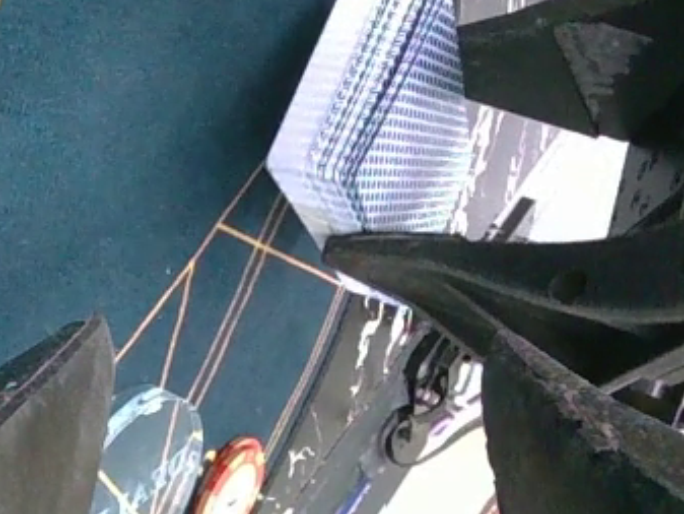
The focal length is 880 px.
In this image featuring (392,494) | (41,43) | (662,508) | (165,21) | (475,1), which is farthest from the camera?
(392,494)

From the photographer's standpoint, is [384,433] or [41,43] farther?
[384,433]

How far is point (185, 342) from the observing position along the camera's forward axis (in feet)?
0.832

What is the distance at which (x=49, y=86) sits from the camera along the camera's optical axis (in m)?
0.168

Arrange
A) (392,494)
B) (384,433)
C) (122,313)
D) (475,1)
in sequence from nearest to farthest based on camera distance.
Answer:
(122,313) < (475,1) < (384,433) < (392,494)

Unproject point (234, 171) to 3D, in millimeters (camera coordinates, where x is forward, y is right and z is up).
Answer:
(244, -30, 24)

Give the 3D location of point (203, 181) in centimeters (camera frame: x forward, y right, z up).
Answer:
(23.1, -3.7, 2.0)

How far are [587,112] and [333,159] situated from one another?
9.8 centimetres

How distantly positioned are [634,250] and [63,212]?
0.395ft

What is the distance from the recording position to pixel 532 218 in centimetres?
65.5

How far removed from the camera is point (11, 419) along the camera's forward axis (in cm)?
10.1

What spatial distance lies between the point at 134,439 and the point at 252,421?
3.44 inches

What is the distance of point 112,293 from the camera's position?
0.213 m

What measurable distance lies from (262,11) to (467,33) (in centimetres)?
6.5

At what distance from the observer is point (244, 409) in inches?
12.04

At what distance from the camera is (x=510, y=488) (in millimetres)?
128

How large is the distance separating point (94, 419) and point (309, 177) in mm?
95

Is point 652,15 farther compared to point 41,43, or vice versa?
point 652,15

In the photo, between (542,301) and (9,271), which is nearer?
(9,271)

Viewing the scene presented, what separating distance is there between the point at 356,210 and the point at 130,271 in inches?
2.35

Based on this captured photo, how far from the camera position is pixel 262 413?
12.69 inches

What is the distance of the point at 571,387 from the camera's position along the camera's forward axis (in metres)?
0.115

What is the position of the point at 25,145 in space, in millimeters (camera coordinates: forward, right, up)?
(168, -62, 22)
